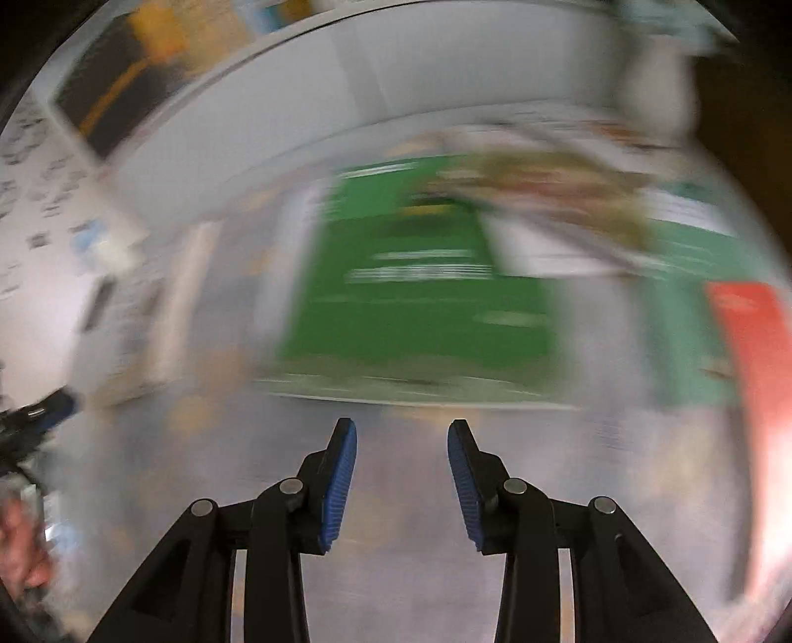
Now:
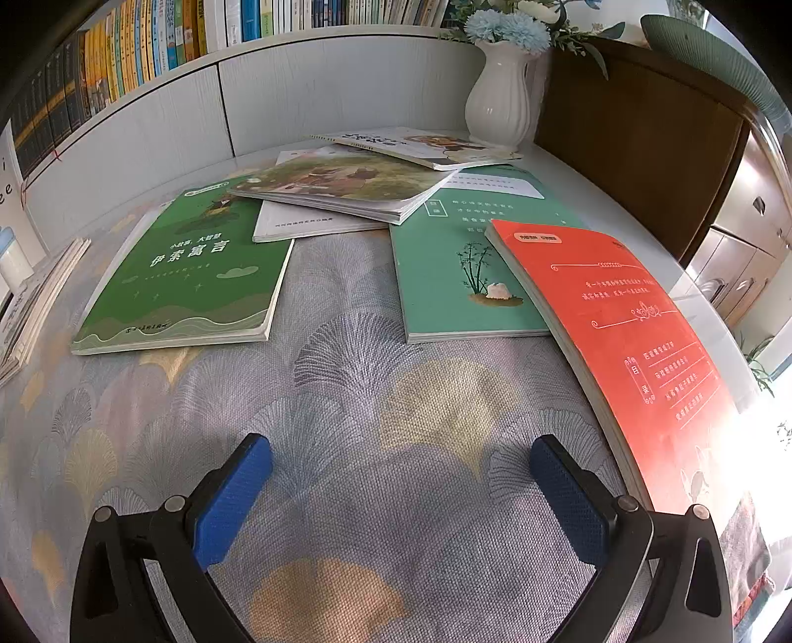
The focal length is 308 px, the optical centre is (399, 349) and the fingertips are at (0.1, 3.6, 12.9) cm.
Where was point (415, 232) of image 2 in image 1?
[659, 287]
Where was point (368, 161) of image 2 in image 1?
[571, 164]
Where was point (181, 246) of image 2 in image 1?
[389, 259]
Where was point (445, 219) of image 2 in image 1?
[676, 272]
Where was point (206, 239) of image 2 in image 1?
[428, 255]
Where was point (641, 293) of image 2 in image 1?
out of view
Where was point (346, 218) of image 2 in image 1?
[594, 256]
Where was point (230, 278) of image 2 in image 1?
[502, 325]
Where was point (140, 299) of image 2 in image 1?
[368, 334]
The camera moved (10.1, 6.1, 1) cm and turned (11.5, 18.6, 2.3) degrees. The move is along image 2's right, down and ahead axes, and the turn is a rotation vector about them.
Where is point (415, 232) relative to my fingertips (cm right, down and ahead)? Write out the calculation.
Match in image 1: (659, 287)
Lens distortion: too large to triangulate
Estimated depth ≈ 18.1 cm
Right of the camera ≈ 1.0 cm
Down from the camera ≈ -7.3 cm
From the fingertips = (right, down, depth) − fingertips = (1.0, -7.3, 18.1) − (0.1, 3.6, 12.9) = (0.9, -10.9, 5.2) cm
Is that point where the fingertips would close? no
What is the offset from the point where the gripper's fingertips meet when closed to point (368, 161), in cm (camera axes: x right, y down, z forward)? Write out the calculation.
Match in image 1: (571, 164)
Lens distortion: too large to triangulate
Estimated depth ≈ 24.8 cm
Right of the camera ≈ -2.9 cm
Down from the camera ≈ -17.6 cm
From the fingertips = (right, down, depth) − fingertips = (-2.9, -17.6, 24.8) − (0.1, 3.6, 12.9) = (-3.0, -21.2, 11.9) cm
Is that point where the fingertips would close? no
